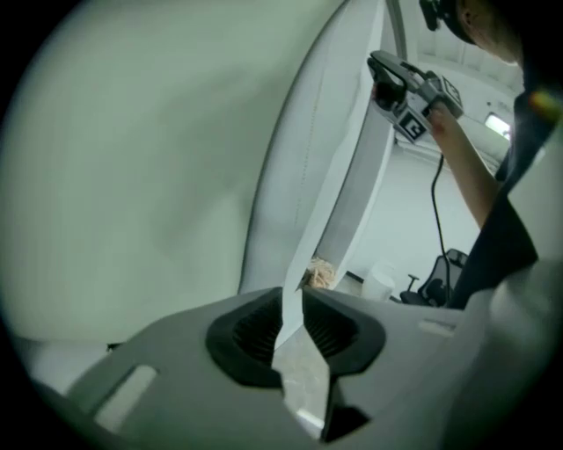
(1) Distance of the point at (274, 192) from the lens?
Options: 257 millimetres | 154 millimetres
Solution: 257 millimetres
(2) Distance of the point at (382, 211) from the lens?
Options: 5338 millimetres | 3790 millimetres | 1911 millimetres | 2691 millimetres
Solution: 1911 millimetres
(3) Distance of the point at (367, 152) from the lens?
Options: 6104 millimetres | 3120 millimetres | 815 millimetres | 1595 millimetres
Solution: 815 millimetres
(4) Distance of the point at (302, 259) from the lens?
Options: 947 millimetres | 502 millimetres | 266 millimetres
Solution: 266 millimetres
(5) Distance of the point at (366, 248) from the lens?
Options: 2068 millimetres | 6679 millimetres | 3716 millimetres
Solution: 2068 millimetres
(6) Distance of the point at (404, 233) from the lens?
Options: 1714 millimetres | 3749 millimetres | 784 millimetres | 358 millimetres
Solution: 1714 millimetres
